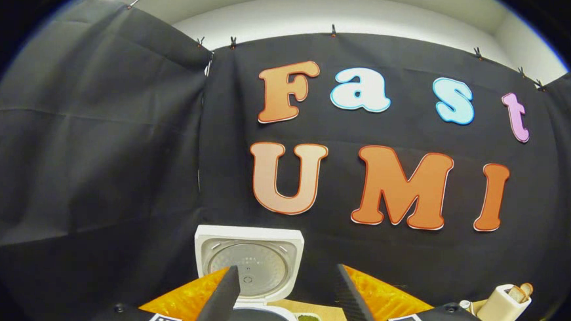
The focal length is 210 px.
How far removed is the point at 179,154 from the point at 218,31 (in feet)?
3.026

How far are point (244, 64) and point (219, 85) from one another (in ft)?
0.574

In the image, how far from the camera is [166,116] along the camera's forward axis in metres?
0.762

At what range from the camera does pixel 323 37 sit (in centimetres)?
84.1

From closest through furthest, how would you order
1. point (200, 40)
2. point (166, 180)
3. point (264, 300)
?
1. point (264, 300)
2. point (166, 180)
3. point (200, 40)

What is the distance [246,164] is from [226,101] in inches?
14.55

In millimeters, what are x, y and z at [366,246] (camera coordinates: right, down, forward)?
(289, 341, 646)

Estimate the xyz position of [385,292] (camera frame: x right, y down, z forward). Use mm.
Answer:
(57, 82, 85)

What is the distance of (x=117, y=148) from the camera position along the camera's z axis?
0.534 m

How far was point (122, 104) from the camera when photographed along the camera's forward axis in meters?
0.553

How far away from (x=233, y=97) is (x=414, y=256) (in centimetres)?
108.7

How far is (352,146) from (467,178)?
18.17 inches

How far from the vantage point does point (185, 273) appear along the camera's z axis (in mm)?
781

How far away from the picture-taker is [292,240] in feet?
1.353

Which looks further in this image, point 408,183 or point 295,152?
point 295,152

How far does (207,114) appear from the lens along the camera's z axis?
97.5 cm

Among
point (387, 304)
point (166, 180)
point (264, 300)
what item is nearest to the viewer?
point (387, 304)

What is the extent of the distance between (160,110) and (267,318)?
907mm

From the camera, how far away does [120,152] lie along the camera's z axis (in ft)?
1.801

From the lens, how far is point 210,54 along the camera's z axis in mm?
1031

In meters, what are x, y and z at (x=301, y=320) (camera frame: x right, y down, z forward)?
(0.051, 0.589, 0.492)

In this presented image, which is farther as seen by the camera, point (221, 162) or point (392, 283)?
point (221, 162)
